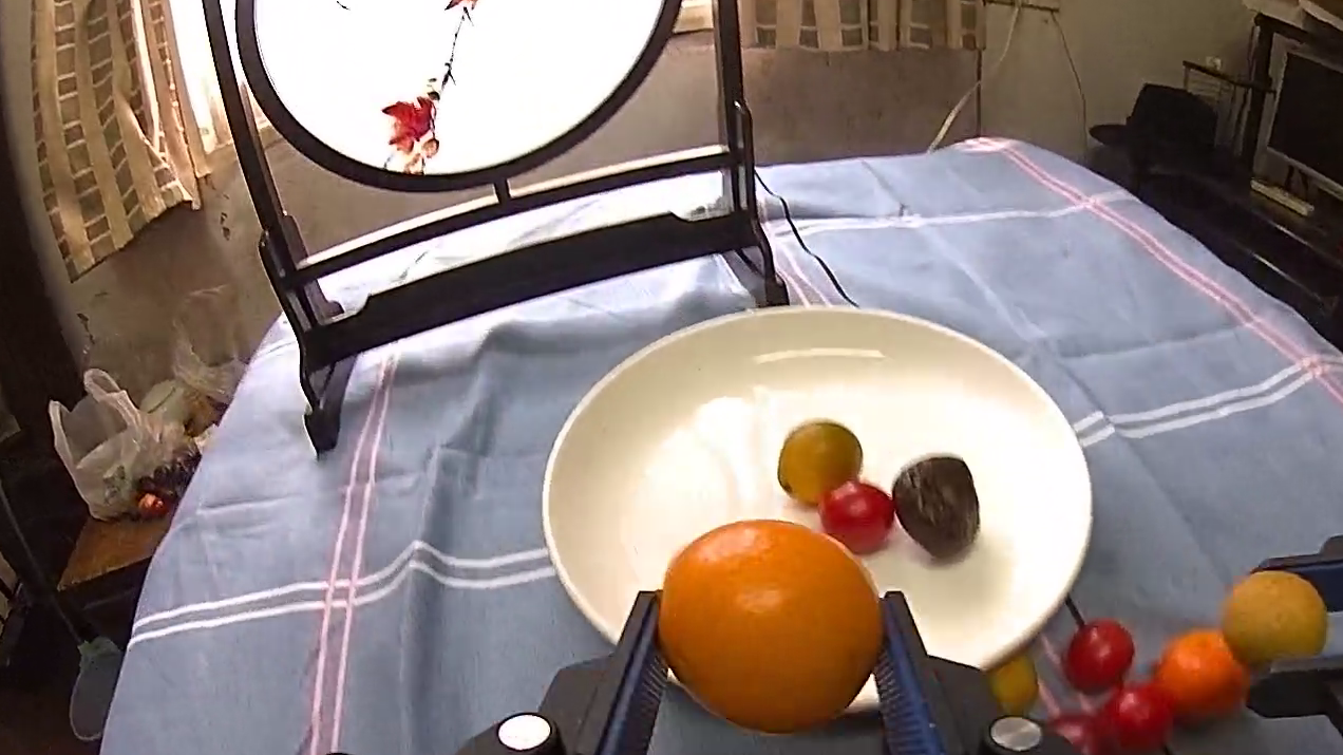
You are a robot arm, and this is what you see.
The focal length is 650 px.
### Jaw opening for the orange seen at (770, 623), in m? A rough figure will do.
0.04 meters

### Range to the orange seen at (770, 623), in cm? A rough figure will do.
10 centimeters

